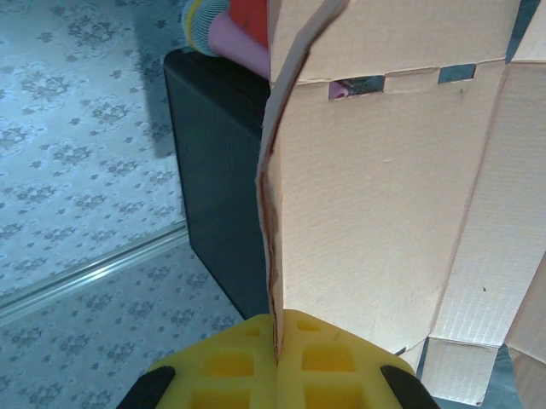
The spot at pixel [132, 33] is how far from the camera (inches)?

Estimated at 16 in.

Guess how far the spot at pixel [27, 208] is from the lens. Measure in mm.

510 mm.

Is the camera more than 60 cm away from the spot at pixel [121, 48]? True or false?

False.

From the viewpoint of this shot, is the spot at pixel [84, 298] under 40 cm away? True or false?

False.

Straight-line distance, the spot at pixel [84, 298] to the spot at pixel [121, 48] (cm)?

Looks like 52 cm.

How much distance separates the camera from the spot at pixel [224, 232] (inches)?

Looks like 14 in.

